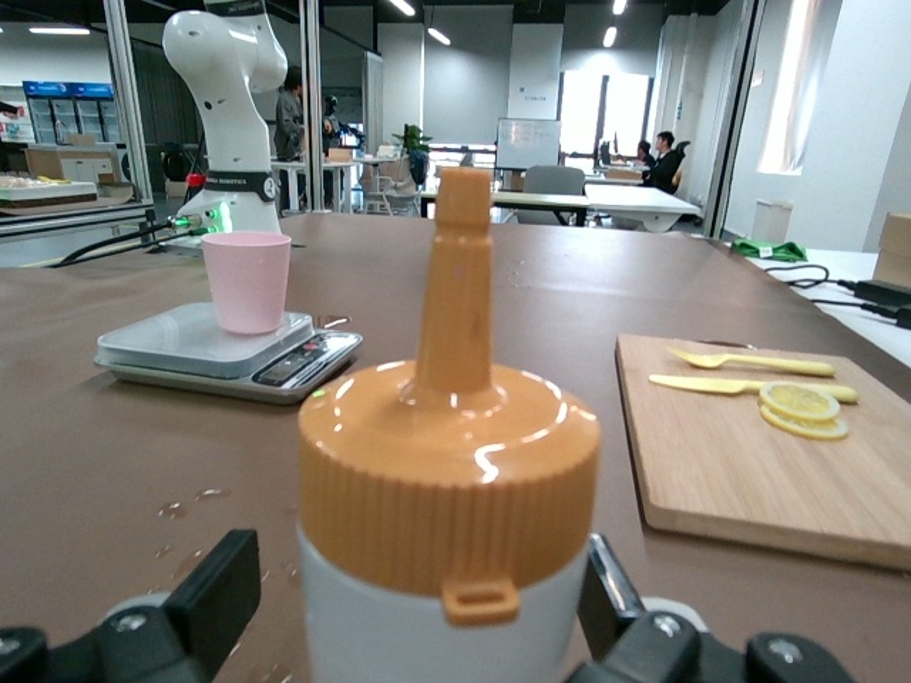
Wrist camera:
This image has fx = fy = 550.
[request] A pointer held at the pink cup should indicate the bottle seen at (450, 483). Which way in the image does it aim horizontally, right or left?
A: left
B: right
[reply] B
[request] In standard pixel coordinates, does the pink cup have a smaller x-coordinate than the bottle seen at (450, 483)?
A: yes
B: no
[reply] A
